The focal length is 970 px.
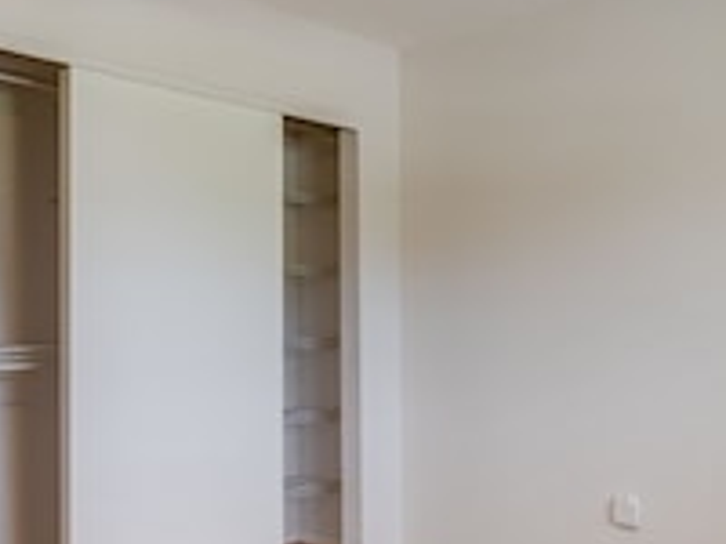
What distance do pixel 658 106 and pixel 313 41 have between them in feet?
4.70

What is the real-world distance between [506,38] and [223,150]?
4.10 feet

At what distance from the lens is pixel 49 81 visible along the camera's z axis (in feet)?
12.0

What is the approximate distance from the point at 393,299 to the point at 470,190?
23.8 inches

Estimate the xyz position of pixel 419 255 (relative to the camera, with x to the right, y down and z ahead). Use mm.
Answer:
(255, -67, 4261)

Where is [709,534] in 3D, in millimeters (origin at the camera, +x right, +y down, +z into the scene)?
(1190, 903, 3245)

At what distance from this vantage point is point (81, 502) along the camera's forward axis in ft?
10.6

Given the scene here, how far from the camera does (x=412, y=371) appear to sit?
427cm

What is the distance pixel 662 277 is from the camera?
11.1 ft

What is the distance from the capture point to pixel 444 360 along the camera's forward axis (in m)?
4.14

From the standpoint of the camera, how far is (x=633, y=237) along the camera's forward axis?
348 centimetres

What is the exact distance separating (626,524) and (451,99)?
6.17 feet

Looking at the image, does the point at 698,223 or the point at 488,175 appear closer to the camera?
the point at 698,223

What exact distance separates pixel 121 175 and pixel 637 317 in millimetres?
1882

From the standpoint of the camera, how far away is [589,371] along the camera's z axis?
361 centimetres

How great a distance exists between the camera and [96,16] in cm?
330

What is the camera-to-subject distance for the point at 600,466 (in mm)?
3575

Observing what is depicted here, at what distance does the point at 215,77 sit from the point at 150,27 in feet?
1.05

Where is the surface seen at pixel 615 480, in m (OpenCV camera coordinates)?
(0.94, 0.78, 3.53)
